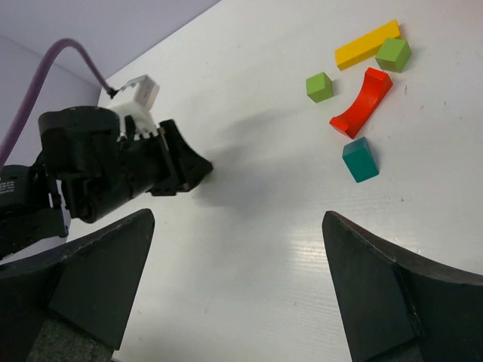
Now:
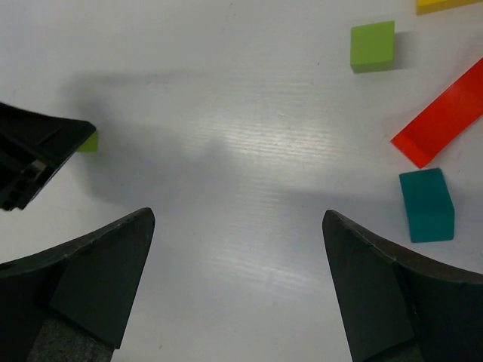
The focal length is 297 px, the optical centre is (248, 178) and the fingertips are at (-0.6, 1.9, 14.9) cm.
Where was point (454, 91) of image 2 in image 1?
[362, 95]
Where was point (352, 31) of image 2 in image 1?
[306, 80]
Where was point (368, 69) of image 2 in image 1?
[320, 98]
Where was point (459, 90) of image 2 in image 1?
[363, 94]
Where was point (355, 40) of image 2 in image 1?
[308, 83]
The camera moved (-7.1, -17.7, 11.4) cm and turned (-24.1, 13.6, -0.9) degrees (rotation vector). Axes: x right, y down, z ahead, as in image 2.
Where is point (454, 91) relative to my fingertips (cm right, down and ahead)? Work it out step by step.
In image 1: (362, 95)
Lens distortion: small
With the camera's turn undone = (362, 95) rotated by (24.1, -13.6, 0.9) degrees = (305, -54)
Shift in x = 305 - 454 = -149 px
Pixels from centre = 305 - 248 = 57 px
Depth = (focal length * move right - pixels from centre * move ahead) / shift = (297 * (-7.1) - 57 * 11.4) / (-149) = (-2108.7 - 649.8) / (-149) = -2758.5 / (-149) = 18.5 cm
Right of the camera: about 13.0 cm
Down from the camera: about -5.5 cm
From the fingertips = (right, down, depth) - fingertips = (13.0, -5.5, 18.5) - (-0.6, 1.9, 14.9) = (13.6, -7.4, 3.6) cm
Would closing now pinch that exact spot? no
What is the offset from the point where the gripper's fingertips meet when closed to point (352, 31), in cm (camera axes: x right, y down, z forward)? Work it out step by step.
In image 1: (306, 80)
Lens distortion: small
With the camera's turn undone = (306, 80) rotated by (24.1, -13.6, 0.9) degrees = (243, -88)
Shift in y = -88 - 31 = -119 px
Pixels from centre = -88 - 178 = -266 px
Depth = (focal length * move down - pixels from centre * move ahead) / shift = (297 * (-17.7) - (-266) * 11.4) / (-119) = (-5256.9 - (-3032.4)) / (-119) = -2224.5 / (-119) = 18.7 cm
Right of the camera: about 6.6 cm
Down from the camera: about -9.4 cm
From the fingertips = (right, down, depth) - fingertips = (6.6, -9.4, 18.7) - (-0.6, 1.9, 14.9) = (7.2, -11.3, 3.8) cm
Would closing now pinch that exact spot? no
